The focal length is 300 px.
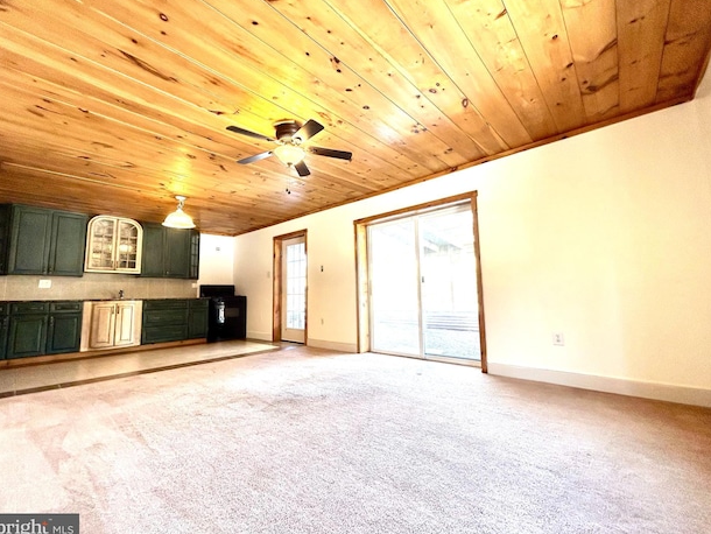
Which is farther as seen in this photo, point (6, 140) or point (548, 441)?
point (6, 140)

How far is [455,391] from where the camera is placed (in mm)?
2763

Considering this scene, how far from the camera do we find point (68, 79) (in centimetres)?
207

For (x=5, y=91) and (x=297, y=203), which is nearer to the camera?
(x=5, y=91)

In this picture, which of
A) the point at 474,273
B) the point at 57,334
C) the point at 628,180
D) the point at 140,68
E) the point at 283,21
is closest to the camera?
the point at 283,21

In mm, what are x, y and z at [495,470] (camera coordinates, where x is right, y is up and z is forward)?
(699, -1009, 1510)

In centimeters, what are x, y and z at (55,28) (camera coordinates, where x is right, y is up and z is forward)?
(-163, 130, 167)

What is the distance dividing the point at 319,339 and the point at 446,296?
2310mm

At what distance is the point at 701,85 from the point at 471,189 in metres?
1.87

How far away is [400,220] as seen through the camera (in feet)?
14.8

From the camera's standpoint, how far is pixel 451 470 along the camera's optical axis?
152 cm

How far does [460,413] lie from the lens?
2.25m

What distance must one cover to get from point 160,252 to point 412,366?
526 centimetres

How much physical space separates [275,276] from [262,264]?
0.54 metres

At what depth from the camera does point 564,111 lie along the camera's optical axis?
8.45 ft

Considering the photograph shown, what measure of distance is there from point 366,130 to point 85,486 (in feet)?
9.76

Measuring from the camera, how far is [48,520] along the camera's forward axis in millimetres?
1225

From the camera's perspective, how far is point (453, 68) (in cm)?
203

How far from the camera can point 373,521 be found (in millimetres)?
1181

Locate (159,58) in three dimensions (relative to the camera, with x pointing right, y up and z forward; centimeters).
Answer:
(-122, 130, 191)

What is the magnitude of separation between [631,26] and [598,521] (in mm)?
2534

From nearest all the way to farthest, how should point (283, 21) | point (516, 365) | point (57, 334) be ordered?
point (283, 21) → point (516, 365) → point (57, 334)
